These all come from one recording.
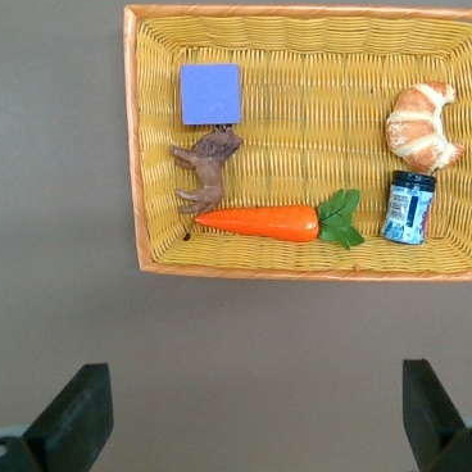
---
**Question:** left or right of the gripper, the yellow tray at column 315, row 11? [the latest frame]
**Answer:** right

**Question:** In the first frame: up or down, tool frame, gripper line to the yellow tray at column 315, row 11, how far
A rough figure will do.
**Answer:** up 198 millimetres

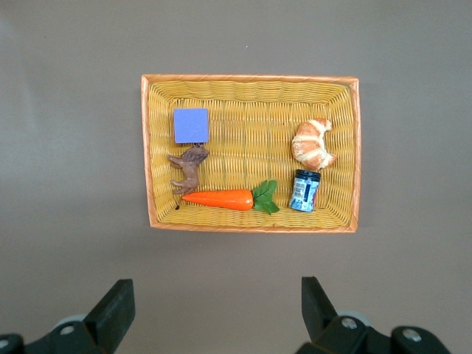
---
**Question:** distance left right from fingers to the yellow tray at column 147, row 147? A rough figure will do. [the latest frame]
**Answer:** left 150 millimetres

